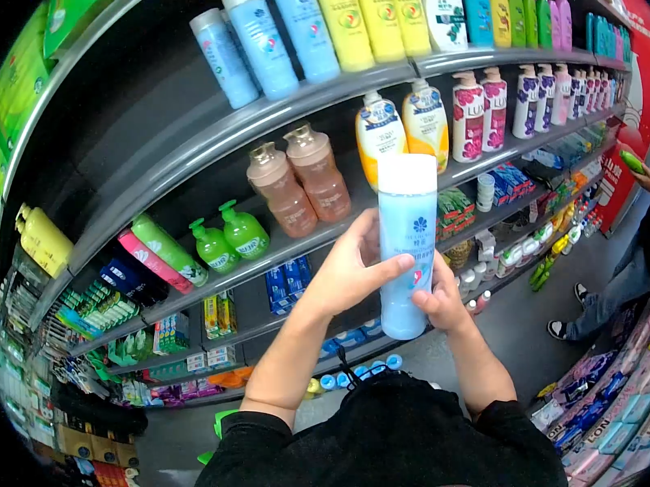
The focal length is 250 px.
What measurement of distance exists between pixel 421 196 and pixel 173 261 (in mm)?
532

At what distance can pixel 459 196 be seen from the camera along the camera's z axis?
731 mm

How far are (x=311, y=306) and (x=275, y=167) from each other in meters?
0.27

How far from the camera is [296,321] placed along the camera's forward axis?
0.898ft

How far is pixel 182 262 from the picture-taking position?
0.52m

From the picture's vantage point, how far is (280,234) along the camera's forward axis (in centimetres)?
64.1

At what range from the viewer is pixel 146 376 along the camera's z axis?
1010 millimetres

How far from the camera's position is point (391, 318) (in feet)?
0.90

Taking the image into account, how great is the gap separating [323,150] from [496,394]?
0.52 metres

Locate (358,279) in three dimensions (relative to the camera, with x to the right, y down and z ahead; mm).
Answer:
(32, 35, 238)

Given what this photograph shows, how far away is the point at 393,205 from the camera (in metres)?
0.23

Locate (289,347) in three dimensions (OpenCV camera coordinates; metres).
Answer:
(-0.044, 0.125, 0.280)

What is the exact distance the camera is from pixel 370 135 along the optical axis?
428mm

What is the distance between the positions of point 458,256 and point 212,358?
3.911 ft

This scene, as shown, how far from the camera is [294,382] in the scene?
302 millimetres

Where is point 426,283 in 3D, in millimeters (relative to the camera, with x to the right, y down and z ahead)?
(107, 44, 248)
